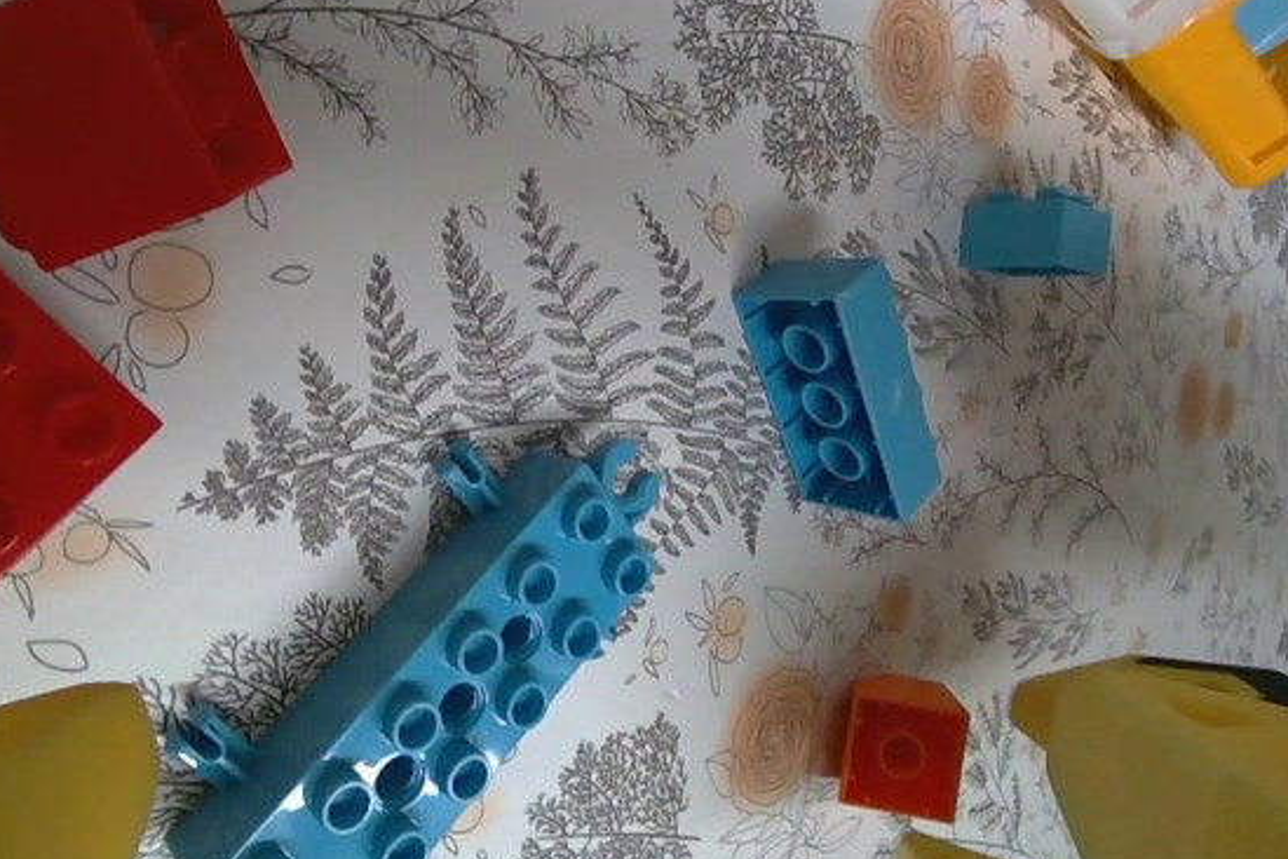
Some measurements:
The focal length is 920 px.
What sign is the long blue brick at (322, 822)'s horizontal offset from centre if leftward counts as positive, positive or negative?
positive
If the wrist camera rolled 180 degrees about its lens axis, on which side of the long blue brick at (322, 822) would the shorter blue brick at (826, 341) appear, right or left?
left
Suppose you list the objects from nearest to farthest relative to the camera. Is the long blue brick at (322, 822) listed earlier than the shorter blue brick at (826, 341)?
yes
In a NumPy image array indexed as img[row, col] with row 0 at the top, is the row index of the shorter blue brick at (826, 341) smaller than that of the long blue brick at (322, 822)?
yes
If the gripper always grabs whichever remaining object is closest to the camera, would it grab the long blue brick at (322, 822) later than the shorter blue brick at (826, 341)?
no
